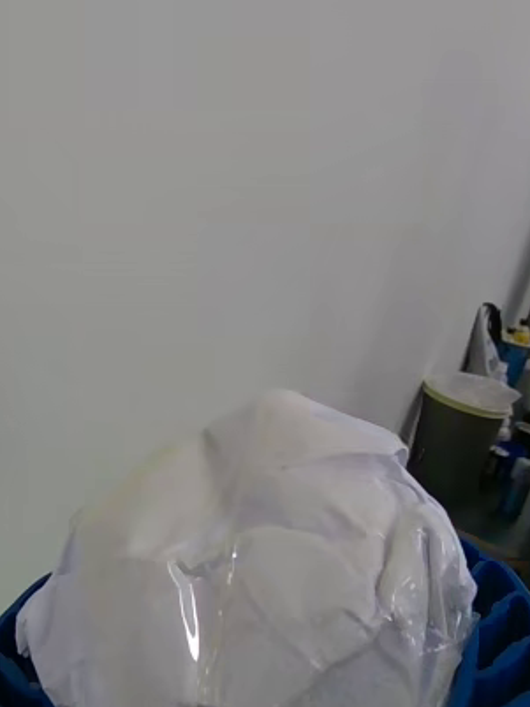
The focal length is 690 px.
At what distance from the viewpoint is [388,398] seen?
1227 millimetres

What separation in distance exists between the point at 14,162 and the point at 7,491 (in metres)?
0.169

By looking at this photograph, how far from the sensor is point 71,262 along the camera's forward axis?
345 millimetres

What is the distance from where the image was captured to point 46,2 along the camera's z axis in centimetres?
27.8

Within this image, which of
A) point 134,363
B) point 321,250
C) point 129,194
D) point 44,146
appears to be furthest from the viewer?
point 321,250

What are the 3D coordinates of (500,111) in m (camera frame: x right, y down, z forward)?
(0.449, -0.461, 1.293)

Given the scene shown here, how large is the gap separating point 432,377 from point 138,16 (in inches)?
52.81

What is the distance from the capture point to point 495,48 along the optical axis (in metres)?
1.082

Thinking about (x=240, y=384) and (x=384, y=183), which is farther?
(x=384, y=183)

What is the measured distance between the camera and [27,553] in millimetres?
393

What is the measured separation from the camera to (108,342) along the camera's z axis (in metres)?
0.397

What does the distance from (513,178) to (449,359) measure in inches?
19.69

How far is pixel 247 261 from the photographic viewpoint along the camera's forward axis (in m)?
0.525

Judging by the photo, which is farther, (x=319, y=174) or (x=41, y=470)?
(x=319, y=174)

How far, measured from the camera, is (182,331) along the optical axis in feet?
1.543

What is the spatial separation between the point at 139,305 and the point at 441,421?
1212 millimetres

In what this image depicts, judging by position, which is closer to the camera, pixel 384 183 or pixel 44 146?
pixel 44 146

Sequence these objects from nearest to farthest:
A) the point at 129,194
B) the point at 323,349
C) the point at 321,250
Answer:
1. the point at 129,194
2. the point at 321,250
3. the point at 323,349

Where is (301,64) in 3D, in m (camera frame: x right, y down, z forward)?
(0.027, -0.210, 0.496)

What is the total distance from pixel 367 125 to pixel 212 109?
28.9 cm

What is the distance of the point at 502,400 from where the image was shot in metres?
1.520

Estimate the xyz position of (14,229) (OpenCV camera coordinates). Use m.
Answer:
(-0.110, -0.055, 0.305)

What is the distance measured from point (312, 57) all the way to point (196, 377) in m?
0.254
